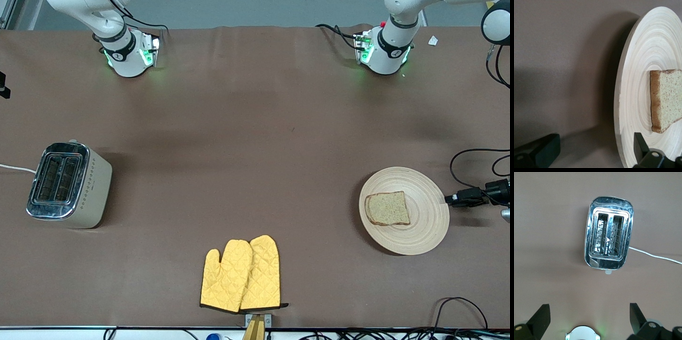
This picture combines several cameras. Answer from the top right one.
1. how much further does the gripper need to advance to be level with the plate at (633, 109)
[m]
0.052 m or so.
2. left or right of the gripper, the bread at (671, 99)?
For the bread at (671, 99), it's right.
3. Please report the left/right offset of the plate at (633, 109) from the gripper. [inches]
2.1 in right, roughly.
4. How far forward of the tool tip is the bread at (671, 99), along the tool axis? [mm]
125 mm ahead.
